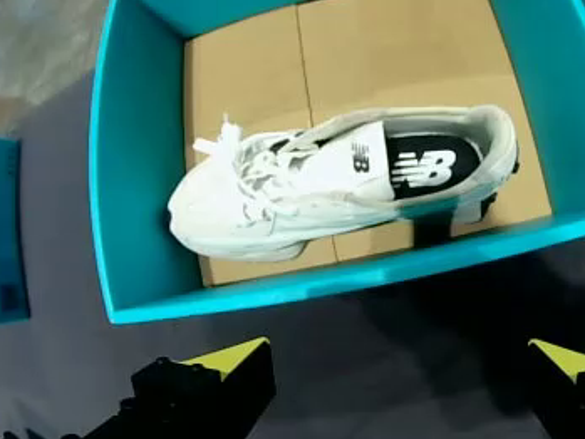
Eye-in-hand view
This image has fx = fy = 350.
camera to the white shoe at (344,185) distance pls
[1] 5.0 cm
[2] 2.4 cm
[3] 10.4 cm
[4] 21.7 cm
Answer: 4
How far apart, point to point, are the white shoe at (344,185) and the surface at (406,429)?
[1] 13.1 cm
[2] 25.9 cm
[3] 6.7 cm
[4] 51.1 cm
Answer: 2
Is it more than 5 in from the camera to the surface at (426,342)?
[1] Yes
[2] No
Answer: 1
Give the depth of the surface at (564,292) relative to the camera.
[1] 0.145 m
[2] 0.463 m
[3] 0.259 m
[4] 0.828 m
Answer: 3
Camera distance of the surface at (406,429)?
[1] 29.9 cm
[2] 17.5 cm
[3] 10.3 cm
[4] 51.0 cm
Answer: 1
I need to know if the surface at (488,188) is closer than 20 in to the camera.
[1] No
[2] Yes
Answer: 2
